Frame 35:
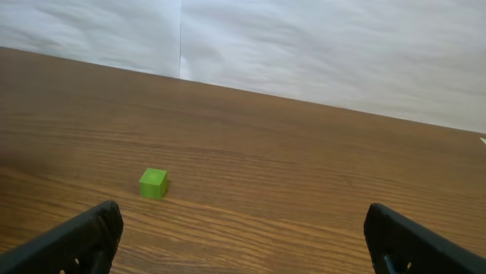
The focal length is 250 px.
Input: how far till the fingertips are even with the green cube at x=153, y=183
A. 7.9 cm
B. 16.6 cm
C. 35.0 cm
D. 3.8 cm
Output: B. 16.6 cm
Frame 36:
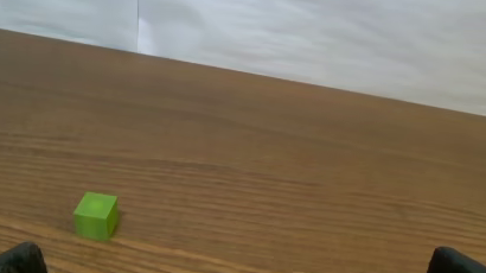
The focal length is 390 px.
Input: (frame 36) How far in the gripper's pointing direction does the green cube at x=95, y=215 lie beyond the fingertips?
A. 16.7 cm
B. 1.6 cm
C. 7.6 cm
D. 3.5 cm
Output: A. 16.7 cm
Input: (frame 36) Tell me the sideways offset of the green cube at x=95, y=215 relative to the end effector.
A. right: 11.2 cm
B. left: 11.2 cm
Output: B. left: 11.2 cm
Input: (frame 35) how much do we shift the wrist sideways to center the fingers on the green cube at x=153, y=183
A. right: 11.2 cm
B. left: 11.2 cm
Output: B. left: 11.2 cm
